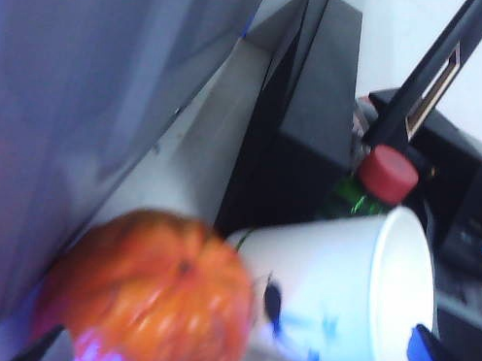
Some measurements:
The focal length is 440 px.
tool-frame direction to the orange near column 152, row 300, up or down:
down
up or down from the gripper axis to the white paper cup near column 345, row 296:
down
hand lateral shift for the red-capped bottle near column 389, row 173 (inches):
2 to the right
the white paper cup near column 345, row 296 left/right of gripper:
right
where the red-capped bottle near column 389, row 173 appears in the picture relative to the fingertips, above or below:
above
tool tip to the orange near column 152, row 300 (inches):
2
